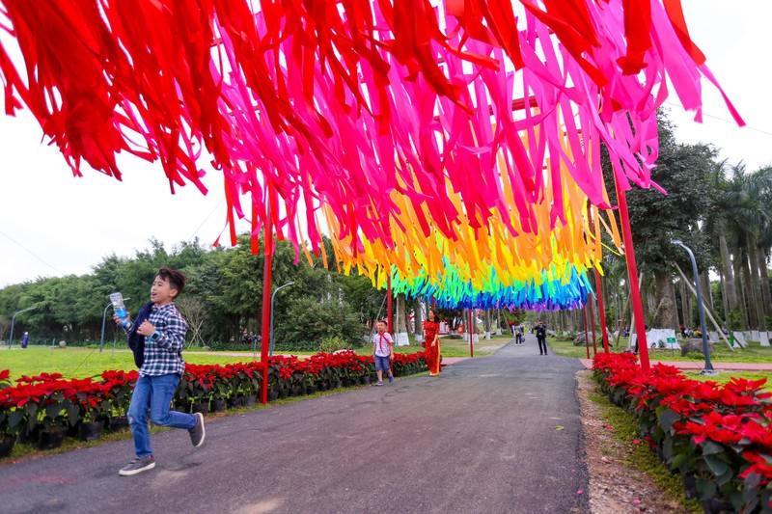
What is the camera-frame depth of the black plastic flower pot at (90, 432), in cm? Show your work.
Edge pixels: (78, 430), (102, 430)
True size across the view ≈ 24.2 cm
Size in pixels = 102 - 78 = 24 px
Focal length ≈ 440 px
Depth = focal length * true size / size in pixels = 440 * 24.2 / 24 = 443.7 cm
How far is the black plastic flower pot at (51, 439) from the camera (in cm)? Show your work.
Edge pixels: (38, 436), (65, 436)
True size across the view ≈ 24.4 cm
Size in pixels = 65 - 38 = 27 px
Depth = focal length * true size / size in pixels = 440 * 24.4 / 27 = 397.6 cm
